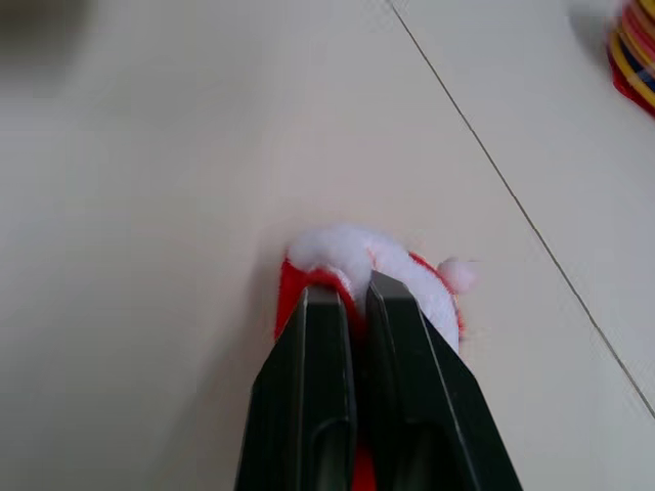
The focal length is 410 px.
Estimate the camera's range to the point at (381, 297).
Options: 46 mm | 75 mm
75 mm
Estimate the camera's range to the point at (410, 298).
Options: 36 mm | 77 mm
77 mm
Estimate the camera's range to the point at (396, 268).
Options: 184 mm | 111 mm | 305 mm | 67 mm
111 mm
